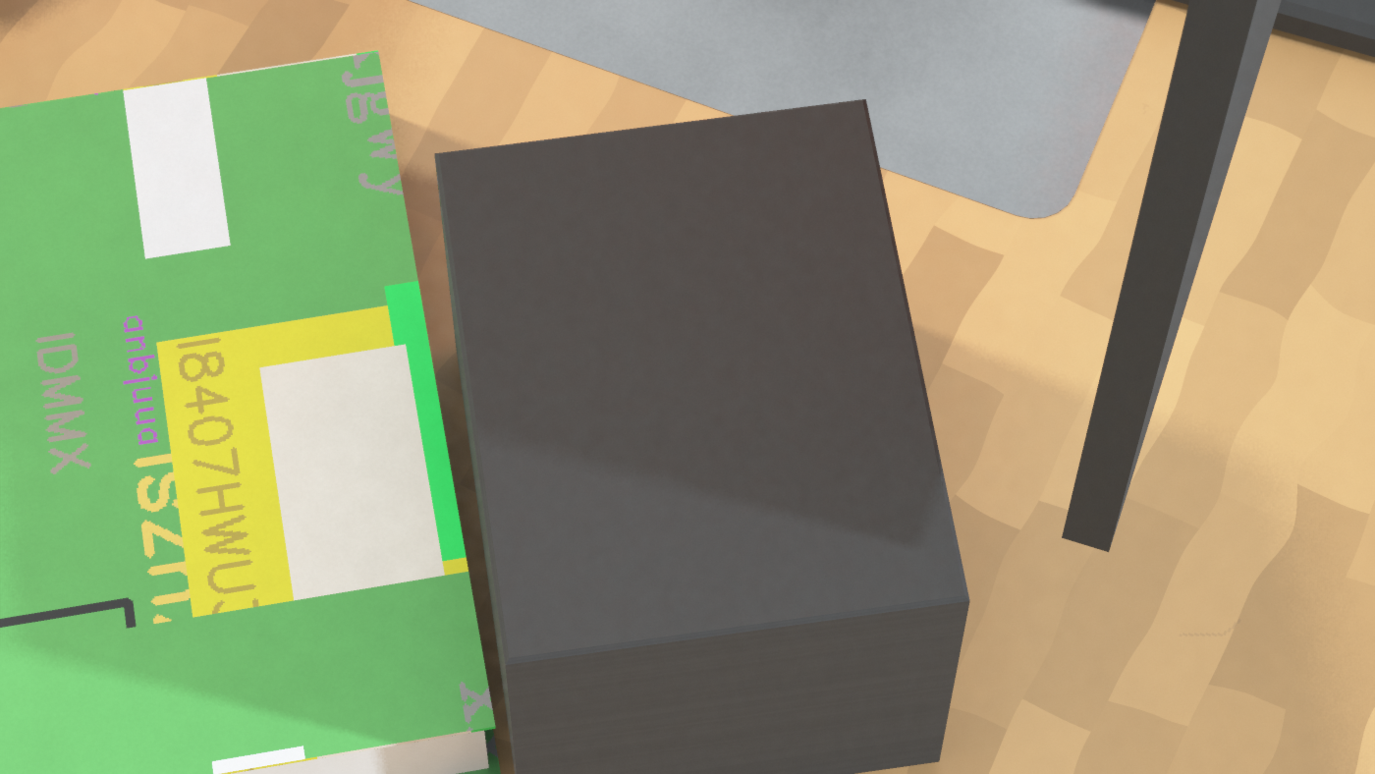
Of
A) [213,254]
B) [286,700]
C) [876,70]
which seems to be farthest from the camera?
[876,70]

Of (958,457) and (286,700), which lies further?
(958,457)

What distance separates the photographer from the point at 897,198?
70.5 cm

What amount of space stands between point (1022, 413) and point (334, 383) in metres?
0.135

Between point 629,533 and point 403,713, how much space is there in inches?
2.61

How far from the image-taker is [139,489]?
647 mm

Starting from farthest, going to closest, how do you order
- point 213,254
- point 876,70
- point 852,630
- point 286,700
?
point 876,70, point 213,254, point 286,700, point 852,630

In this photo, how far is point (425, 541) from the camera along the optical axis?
64.3cm

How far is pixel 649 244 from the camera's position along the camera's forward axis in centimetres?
61.4

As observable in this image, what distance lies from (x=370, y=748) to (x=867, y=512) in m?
0.103

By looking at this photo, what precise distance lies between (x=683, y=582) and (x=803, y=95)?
0.537ft

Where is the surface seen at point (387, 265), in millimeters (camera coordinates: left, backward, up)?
(58, -670, 23)

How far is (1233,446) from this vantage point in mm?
680

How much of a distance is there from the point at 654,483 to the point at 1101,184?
15.7cm

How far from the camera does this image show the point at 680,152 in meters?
0.623

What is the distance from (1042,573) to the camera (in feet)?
2.189

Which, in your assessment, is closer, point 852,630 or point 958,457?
point 852,630

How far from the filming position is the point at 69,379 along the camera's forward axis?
0.658 m

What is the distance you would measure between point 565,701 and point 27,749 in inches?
4.00

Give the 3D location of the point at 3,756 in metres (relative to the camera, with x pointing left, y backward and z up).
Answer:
(0.122, -0.623, -0.066)

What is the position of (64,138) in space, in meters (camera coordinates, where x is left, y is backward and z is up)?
(0.122, -0.682, 0.049)

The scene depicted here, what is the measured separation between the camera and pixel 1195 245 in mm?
511

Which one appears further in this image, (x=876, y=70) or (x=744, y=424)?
(x=876, y=70)
